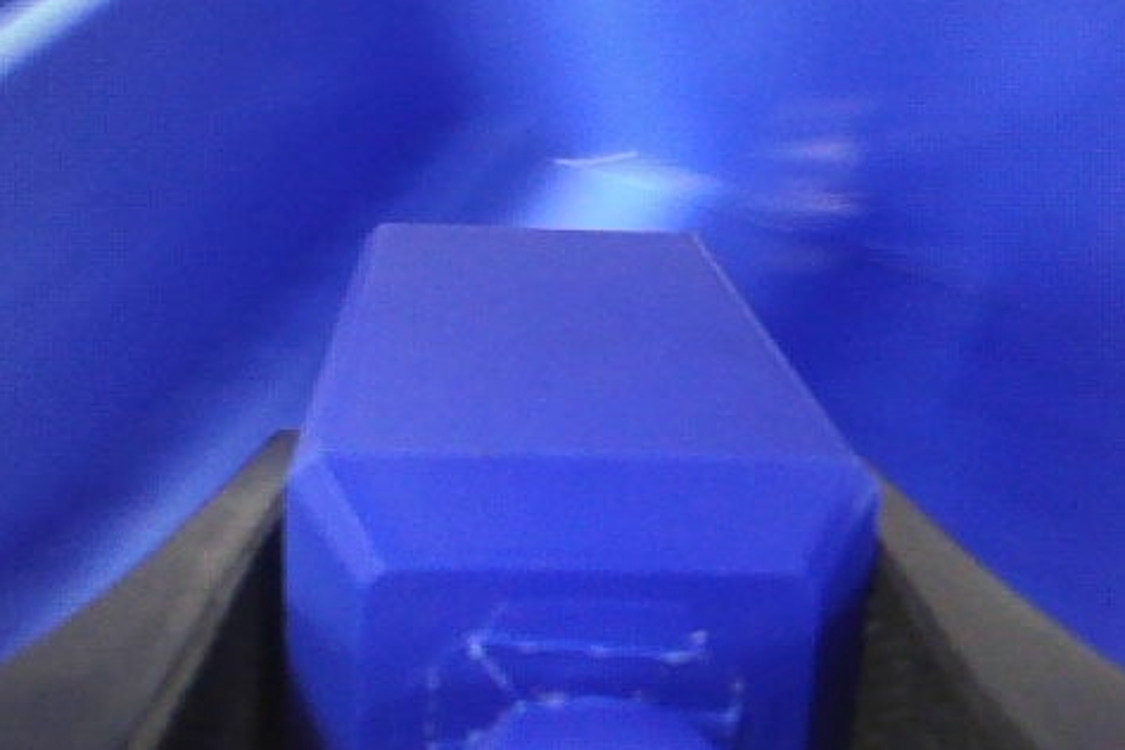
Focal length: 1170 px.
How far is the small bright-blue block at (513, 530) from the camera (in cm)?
9.3
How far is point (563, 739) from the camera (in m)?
0.084
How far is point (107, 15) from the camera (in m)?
0.339
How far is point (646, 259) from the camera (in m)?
0.144
